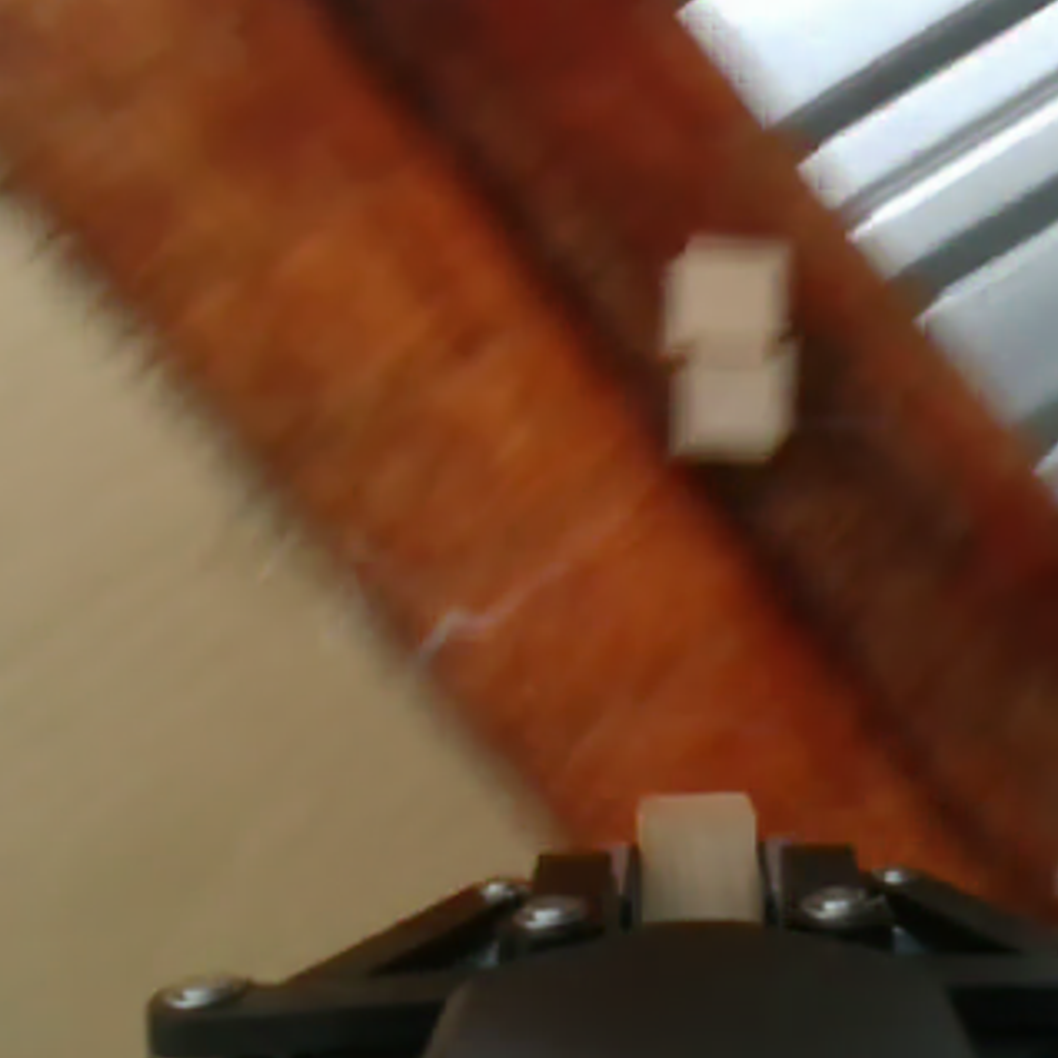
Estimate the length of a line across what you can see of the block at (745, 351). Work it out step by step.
Actual size ≈ 2.6 cm
Edges: (663, 351), (793, 351)
Apparent size = 793 - 663 = 130 px
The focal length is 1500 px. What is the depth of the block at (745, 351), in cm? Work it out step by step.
Depth = focal length * actual size / apparent size = 1500 * 2.6 / 130 = 30.0 cm
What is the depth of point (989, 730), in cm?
31.3
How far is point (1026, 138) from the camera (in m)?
0.31
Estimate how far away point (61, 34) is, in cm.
30.3
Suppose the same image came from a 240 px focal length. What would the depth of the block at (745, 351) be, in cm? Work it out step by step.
Depth = focal length * actual size / apparent size = 240 * 2.6 / 130 = 4.8 cm
